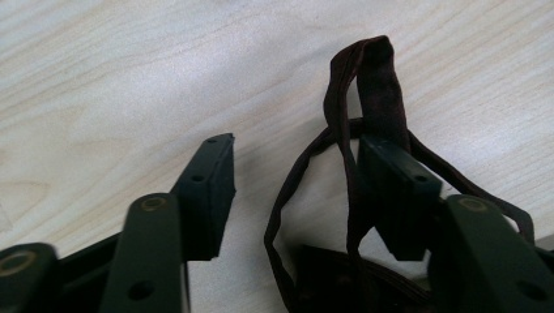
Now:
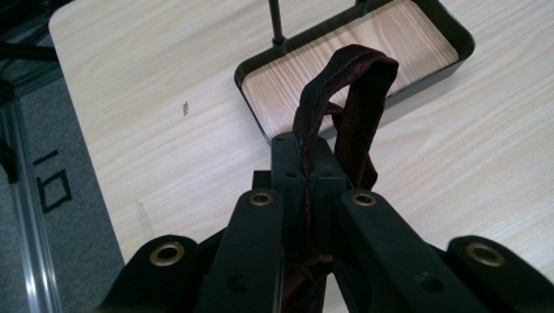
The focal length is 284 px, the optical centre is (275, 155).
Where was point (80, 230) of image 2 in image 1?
out of view
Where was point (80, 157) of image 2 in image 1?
out of view
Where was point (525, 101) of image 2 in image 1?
out of view
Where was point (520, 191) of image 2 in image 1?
out of view
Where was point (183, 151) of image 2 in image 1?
out of view
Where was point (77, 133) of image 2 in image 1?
out of view
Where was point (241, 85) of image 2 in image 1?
out of view
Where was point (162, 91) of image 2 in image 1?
out of view
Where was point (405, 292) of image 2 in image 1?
on the gripper
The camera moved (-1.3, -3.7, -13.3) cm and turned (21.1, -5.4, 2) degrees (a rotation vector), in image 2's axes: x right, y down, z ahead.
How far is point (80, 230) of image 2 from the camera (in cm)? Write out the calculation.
Same point in image 1: out of view, so can't triangulate
Depth by eye ≈ 90.2 cm
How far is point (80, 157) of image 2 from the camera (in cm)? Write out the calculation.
Same point in image 1: out of view, so can't triangulate
Depth by eye ≈ 97.3 cm
